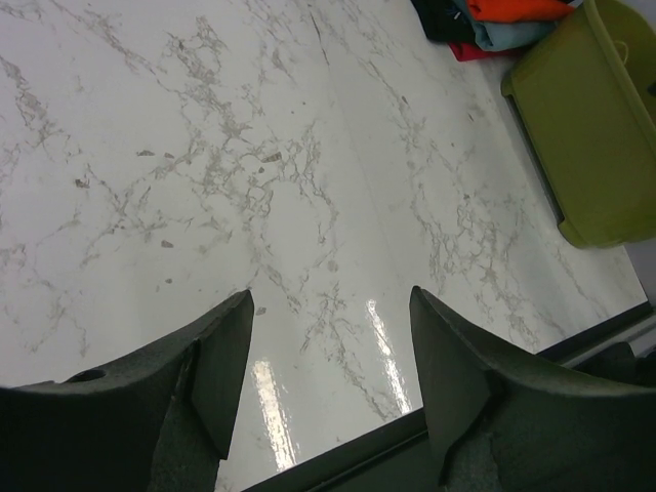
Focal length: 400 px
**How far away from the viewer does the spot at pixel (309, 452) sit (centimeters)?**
Roughly 35.7 cm.

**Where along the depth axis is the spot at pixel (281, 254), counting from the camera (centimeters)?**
Roughly 40.5 cm.

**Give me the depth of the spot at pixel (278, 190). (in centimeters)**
Roughly 42.7 cm.

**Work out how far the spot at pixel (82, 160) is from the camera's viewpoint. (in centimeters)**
Roughly 34.8 cm.

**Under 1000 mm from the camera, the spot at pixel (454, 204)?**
Yes.

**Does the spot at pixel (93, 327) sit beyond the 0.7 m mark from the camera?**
No.

